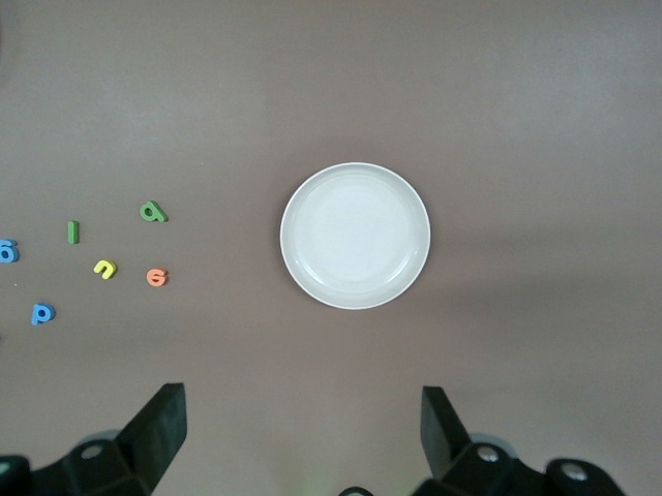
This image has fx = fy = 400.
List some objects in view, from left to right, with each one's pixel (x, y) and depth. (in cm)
1. blue letter: [8, 252]; 54.8 cm
2. blue letter: [42, 312]; 57.9 cm
3. orange letter: [155, 277]; 56.1 cm
4. white plate: [354, 235]; 55.0 cm

